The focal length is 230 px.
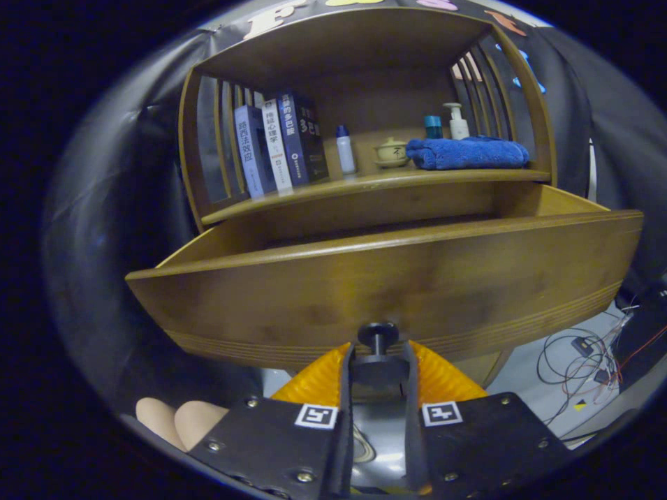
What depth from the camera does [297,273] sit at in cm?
13.4

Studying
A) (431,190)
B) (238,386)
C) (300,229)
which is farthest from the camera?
(238,386)

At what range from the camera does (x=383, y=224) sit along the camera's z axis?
42.0 cm

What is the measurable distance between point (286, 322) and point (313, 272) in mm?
53

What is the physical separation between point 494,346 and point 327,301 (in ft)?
0.470

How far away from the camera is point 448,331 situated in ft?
0.449

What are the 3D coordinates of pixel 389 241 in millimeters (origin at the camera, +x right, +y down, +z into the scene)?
(29, -5, 117)

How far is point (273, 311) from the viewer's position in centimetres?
15.1

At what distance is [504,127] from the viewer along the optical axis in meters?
0.273

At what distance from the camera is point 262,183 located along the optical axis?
463 mm

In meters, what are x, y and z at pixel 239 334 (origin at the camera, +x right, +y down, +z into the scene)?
(-0.083, 0.079, 0.170)

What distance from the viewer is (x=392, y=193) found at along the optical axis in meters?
0.393

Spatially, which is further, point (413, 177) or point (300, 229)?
point (300, 229)

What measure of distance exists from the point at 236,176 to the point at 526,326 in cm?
55.4

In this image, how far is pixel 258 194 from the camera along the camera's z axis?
0.470 m

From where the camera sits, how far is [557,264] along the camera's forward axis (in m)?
0.101

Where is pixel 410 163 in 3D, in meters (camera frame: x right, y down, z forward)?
(0.165, -0.229, 0.466)

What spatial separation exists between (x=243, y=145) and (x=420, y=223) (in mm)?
416

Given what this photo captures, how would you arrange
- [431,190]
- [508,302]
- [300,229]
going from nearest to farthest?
1. [508,302]
2. [431,190]
3. [300,229]

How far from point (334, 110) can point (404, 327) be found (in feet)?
2.058

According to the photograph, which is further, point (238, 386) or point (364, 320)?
point (238, 386)

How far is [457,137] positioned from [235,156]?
0.502 metres
